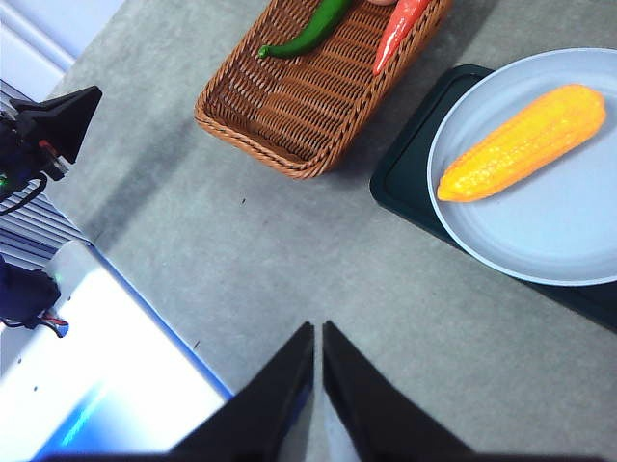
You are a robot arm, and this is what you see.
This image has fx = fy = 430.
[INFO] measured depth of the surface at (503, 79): 37.5 centimeters.
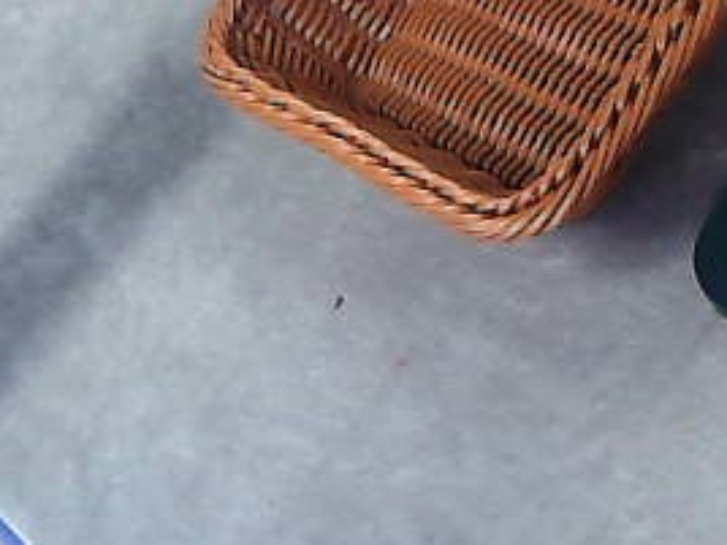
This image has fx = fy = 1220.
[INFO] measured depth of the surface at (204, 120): 57.4 centimeters.
